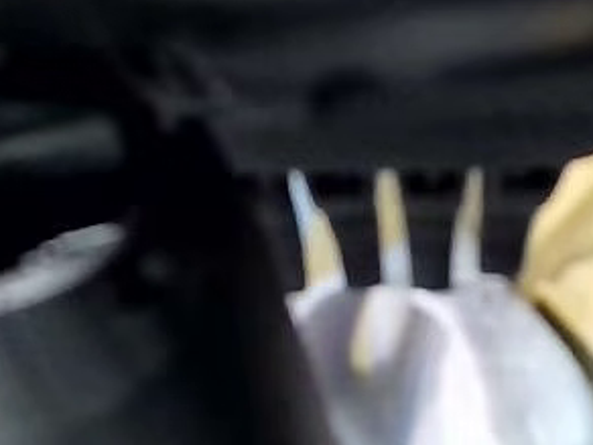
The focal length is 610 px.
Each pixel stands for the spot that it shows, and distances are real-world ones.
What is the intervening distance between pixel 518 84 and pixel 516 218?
0.057m

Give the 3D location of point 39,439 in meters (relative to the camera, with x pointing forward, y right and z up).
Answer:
(0.062, -0.024, -0.021)

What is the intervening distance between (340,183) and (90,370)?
0.054 metres

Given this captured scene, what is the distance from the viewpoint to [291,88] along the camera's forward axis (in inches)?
2.31

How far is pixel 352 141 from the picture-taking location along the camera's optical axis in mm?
66

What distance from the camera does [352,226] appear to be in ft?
0.377

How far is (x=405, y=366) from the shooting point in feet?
0.499

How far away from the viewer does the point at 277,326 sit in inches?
2.85

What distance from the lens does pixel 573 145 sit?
6.2 centimetres

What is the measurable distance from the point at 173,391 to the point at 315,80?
0.106 feet

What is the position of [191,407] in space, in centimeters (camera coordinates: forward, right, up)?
(6.3, -1.0, -1.9)

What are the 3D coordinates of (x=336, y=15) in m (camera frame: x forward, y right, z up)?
(0.051, 0.003, 0.016)

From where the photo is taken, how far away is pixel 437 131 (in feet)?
0.206

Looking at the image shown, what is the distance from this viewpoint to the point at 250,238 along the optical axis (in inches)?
2.75

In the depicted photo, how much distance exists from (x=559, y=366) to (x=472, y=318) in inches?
1.01

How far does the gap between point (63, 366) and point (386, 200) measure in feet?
0.374

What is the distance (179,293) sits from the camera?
0.061m
